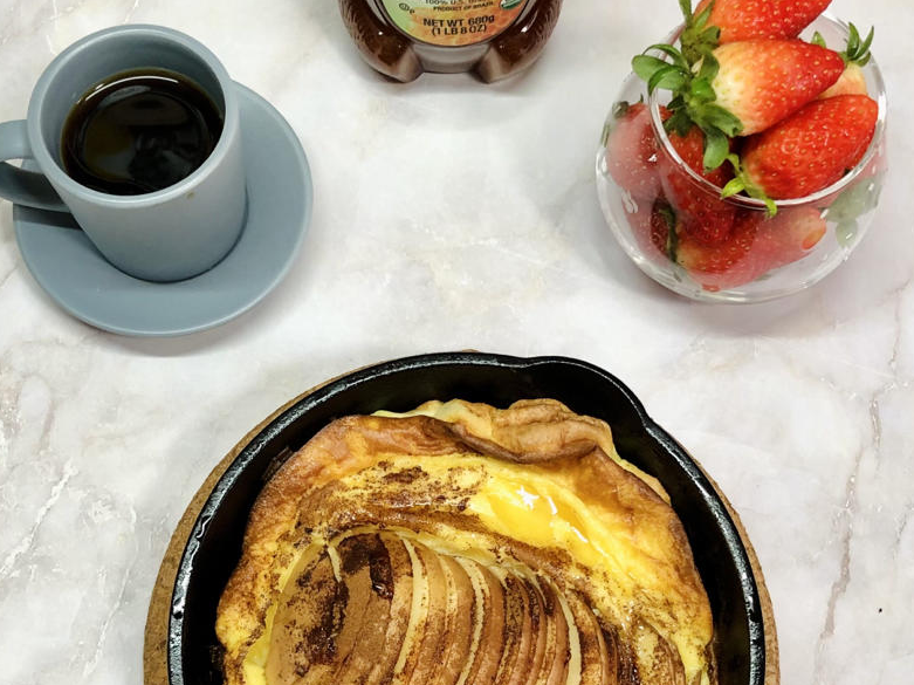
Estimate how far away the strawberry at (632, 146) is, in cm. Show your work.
Edge pixels: (629, 104), (637, 201)
Physical size ≈ 3.2 cm
Apparent size = √((637 - 629)² + (201 - 104)²) = 97 px
Focal length ≈ 1220 px
Distance = focal length × physical size / apparent size = 1220 × 3.2 / 97 = 40.2 cm
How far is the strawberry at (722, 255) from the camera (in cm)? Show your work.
Edge pixels: (676, 261), (772, 261)
Physical size ≈ 3.2 cm
Apparent size = 772 - 676 = 96 px
Distance = focal length × physical size / apparent size = 1220 × 3.2 / 96 = 40.7 cm
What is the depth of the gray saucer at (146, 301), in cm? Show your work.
Edge pixels: (43, 295), (304, 150)
Physical size ≈ 10.2 cm
Apparent size = √((304 - 43)² + (295 - 150)²) = 299 px
Distance = focal length × physical size / apparent size = 1220 × 10.2 / 299 = 41.6 cm
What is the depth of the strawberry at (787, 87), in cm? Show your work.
Edge pixels: (713, 80), (837, 80)
Physical size ≈ 3.6 cm
Apparent size = 837 - 713 = 124 px
Distance = focal length × physical size / apparent size = 1220 × 3.6 / 124 = 35.4 cm
